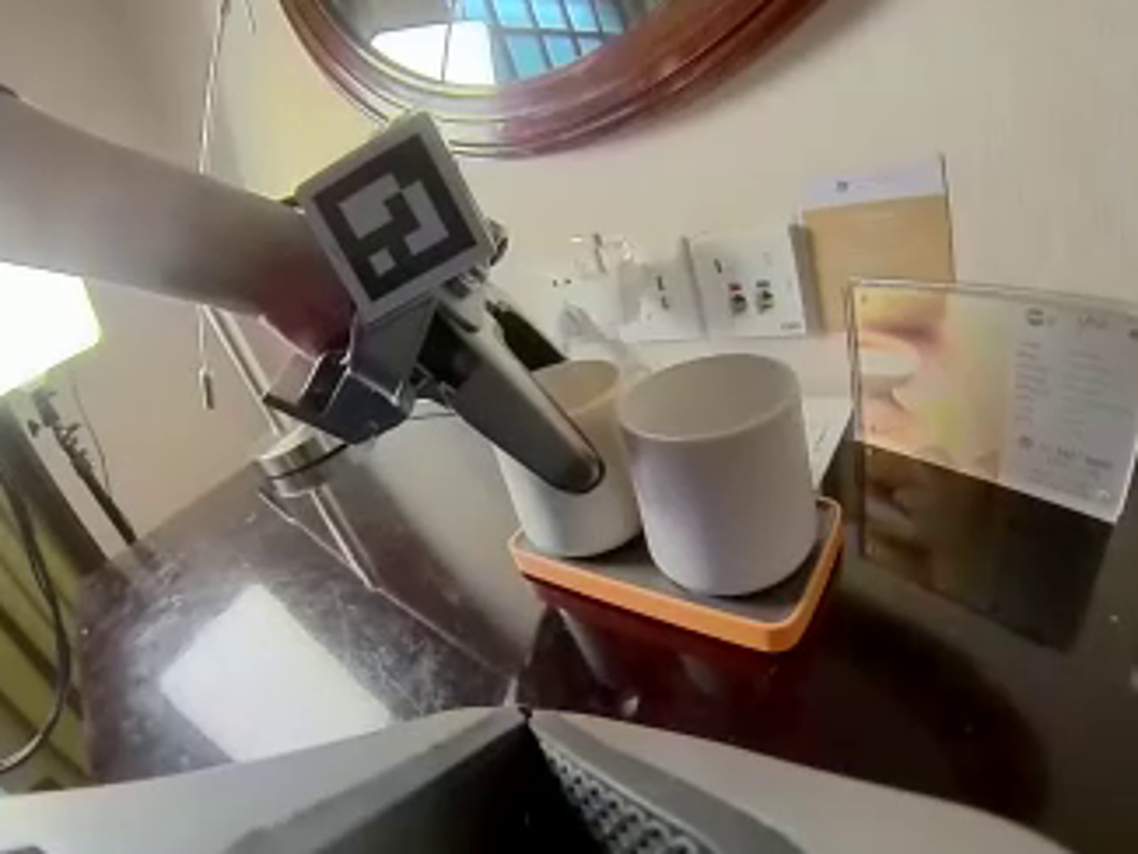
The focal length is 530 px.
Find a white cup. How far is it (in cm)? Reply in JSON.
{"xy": [709, 481], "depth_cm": 20.3}
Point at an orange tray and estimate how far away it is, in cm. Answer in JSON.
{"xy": [621, 579], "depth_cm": 27.5}
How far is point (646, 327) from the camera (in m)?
0.482
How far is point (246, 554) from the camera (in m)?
0.492
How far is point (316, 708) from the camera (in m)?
0.283
